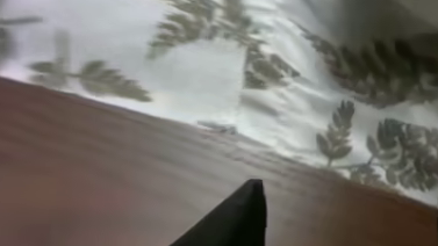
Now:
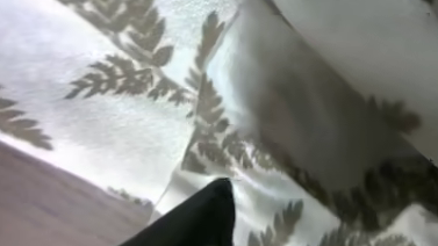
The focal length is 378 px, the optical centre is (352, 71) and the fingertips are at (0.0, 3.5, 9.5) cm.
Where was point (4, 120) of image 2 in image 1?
[113, 85]
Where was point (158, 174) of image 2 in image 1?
[229, 101]
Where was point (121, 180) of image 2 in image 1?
[205, 112]
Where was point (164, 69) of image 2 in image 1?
[212, 15]
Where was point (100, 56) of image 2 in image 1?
[161, 17]
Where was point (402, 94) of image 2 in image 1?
out of view
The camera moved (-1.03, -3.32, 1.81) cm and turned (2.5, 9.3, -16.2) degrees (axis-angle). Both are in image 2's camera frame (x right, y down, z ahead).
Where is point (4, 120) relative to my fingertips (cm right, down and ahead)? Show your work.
Same point in image 1: (113, 85)
Lens distortion: small
Without the rotation = (113, 85) rotated by (-2.5, -9.3, 16.2) degrees = (22, 19)
Disparity in y = 19 - 120 = -101 px
Pixels from centre = 19 - 71 = -52 px
Depth = (focal length * move down - pixels from centre * move ahead) / disparity = (378 * (-3.32) - (-52) * 1.81) / (-101) = (-1254.96 - (-94.12)) / (-101) = -1160.84 / (-101) = 11.5 cm
Right of the camera = (x - centre x) * depth / focal length = (4 - 352) * 11.5 / 378 = -10.6 cm
Down from the camera = (y - centre y) * depth / focal length = (120 - 71) * 11.5 / 378 = 1.5 cm
Offset = (right, down, depth) - fingertips = (-10.6, 1.5, 11.5) - (0.0, 3.5, 9.5) = (-10.6, -2.0, 2.0) cm
Between the fingers? no
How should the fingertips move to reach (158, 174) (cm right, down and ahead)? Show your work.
Same point in image 1: (229, 101)
Lens distortion: small
Without the rotation = (229, 101) rotated by (-2.5, -9.3, 16.2) degrees = (151, 73)
Disparity in y = 73 - 174 = -101 px
Pixels from centre = 73 - 71 = 2 px
Depth = (focal length * move down - pixels from centre * move ahead) / disparity = (378 * (-3.32) - 2 * 1.81) / (-101) = (-1254.96 - 3.62) / (-101) = -1258.58 / (-101) = 12.5 cm
Right of the camera = (x - centre x) * depth / focal length = (158 - 352) * 12.5 / 378 = -6.4 cm
Down from the camera = (y - centre y) * depth / focal length = (174 - 71) * 12.5 / 378 = 3.4 cm
Offset = (right, down, depth) - fingertips = (-6.4, 3.4, 12.5) - (0.0, 3.5, 9.5) = (-6.4, -0.1, 3.0) cm
Between the fingers? no
